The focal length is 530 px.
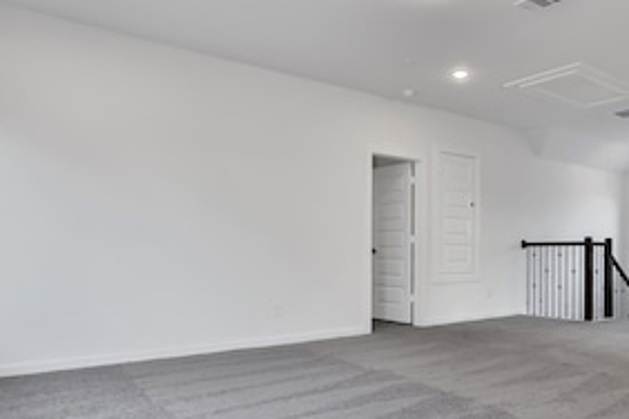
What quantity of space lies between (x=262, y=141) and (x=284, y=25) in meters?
1.25

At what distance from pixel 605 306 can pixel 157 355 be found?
6065 millimetres

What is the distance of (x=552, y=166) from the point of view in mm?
7943

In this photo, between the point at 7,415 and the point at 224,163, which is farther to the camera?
the point at 224,163

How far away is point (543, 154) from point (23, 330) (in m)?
6.83

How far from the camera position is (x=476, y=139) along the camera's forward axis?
6.98 meters

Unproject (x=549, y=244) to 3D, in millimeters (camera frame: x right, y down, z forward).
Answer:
(3429, 517, 7306)

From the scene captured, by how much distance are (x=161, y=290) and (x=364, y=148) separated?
2.66 metres

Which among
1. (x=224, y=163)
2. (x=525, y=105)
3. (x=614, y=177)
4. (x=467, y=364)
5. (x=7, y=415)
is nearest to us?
(x=7, y=415)

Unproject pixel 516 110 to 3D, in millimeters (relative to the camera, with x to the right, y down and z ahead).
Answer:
(2561, -1216, 6475)

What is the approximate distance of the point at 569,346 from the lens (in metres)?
4.74

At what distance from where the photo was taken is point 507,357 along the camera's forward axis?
14.2ft

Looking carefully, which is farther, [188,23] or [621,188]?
[621,188]

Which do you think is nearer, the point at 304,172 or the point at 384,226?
the point at 304,172

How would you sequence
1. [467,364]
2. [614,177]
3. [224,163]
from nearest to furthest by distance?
[467,364] → [224,163] → [614,177]

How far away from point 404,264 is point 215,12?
368cm

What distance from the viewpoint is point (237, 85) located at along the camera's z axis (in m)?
5.12

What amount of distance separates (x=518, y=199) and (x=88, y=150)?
5.64 metres

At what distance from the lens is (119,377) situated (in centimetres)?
391

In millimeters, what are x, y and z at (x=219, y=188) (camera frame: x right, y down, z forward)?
(-816, -169, 4947)

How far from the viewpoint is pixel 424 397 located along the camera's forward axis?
3.20 m

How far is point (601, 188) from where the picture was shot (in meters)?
8.74

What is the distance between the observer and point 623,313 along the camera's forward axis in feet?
28.7
